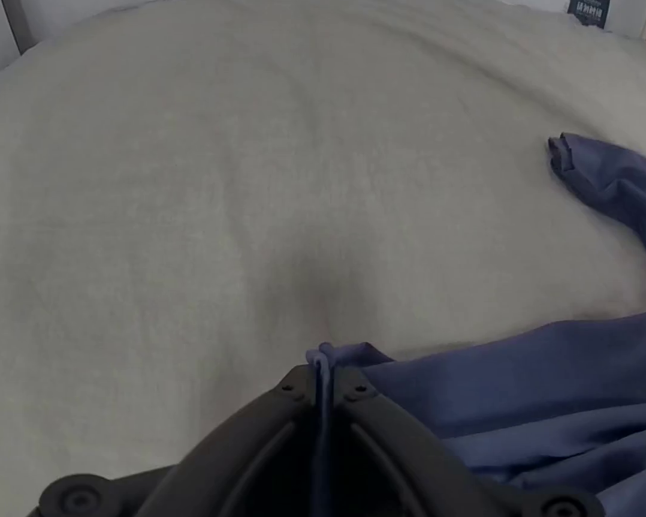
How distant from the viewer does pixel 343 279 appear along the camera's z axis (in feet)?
0.56

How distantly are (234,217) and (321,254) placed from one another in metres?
0.06

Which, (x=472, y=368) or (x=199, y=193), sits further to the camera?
(x=199, y=193)

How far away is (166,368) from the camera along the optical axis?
0.14 meters

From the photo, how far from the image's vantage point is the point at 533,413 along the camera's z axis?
12.0 centimetres

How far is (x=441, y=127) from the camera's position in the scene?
0.24 metres

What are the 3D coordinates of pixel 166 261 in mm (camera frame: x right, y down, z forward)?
(-88, 3, 179)

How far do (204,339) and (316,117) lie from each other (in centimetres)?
18.8

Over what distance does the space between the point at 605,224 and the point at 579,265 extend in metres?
0.06

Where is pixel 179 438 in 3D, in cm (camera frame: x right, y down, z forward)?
(-6.2, 7.9, 12.7)

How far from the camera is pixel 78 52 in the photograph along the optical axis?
447 millimetres

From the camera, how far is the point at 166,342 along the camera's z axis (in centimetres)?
15.3

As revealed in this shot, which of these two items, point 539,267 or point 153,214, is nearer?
point 539,267

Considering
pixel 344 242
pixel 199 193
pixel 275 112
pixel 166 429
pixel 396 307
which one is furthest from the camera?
pixel 275 112

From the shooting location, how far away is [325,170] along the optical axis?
217 millimetres

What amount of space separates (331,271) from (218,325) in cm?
6.3

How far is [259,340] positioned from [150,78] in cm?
34.1

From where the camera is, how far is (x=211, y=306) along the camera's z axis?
0.16 meters

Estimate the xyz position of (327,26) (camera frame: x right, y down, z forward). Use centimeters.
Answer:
(0.5, -32.3, 40.1)

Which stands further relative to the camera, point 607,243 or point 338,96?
point 338,96

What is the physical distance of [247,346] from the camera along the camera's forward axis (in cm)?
15.2

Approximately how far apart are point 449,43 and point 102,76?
1.532ft

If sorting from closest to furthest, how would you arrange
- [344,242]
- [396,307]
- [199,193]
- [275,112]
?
[396,307] → [344,242] → [199,193] → [275,112]
